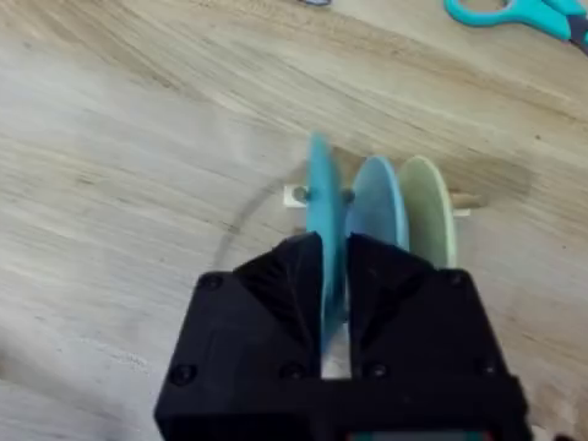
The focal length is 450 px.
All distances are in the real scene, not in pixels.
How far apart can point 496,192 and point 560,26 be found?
12.3cm

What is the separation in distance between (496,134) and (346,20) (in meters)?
0.134

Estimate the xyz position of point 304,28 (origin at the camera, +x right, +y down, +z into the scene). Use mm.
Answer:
(8, -135, 315)

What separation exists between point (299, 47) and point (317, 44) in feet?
0.043

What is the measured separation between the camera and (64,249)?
32.3cm

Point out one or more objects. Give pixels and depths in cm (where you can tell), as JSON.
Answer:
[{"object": "cream plate", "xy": [426, 221], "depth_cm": 21.6}, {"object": "pale blue plate", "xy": [376, 214]}]

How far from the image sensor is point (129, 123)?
321mm

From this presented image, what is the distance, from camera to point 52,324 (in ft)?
1.058

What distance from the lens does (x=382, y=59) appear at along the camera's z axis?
0.311m

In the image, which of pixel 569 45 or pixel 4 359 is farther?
pixel 4 359

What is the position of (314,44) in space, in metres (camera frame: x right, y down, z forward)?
(0.015, -0.124, 0.314)

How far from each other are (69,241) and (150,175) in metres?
0.071

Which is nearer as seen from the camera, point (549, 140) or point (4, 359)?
point (549, 140)

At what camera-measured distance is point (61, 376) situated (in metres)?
0.322

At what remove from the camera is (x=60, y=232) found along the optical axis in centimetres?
32.3

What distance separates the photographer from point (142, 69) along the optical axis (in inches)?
12.63

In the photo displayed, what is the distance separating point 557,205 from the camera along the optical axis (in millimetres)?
303
